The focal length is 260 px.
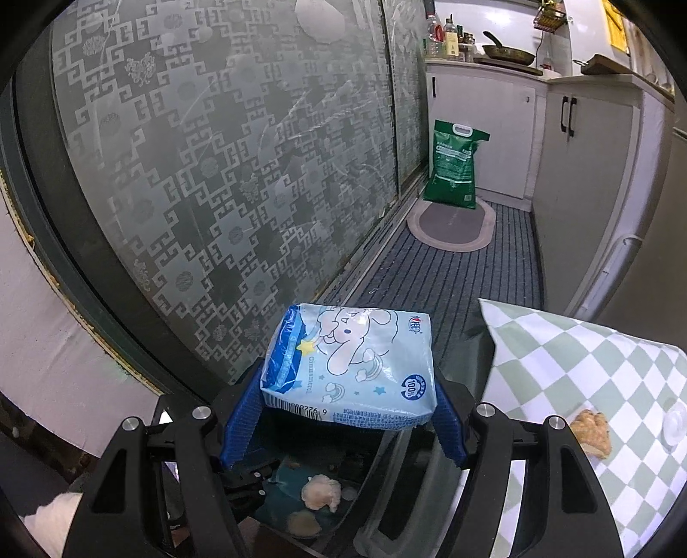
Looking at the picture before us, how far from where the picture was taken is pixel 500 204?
1.15 m

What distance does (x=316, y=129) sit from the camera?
463 millimetres

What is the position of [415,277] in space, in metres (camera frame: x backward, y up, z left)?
(-0.860, 0.042, -0.242)

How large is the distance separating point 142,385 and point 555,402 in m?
0.41

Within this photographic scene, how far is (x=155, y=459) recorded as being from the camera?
0.06 meters

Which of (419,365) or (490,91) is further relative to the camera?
(490,91)

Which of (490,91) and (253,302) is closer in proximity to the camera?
(253,302)

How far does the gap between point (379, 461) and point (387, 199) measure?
0.84m

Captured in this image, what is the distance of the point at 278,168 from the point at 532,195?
1.27 metres

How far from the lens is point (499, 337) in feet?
0.50

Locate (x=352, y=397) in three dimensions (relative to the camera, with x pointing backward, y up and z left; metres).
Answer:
(-0.094, -0.041, -0.003)

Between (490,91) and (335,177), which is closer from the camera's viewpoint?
(335,177)

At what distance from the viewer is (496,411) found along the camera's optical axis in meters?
0.07

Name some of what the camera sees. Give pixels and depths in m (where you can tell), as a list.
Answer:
- green-and-white checked tablecloth [601,365]
- pale blue tissue pack [350,365]: 0.106 m

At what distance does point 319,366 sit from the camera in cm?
10.8

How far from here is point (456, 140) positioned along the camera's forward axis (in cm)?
101.1

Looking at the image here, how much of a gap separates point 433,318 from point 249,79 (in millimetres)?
725

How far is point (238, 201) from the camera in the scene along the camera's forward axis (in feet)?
1.20
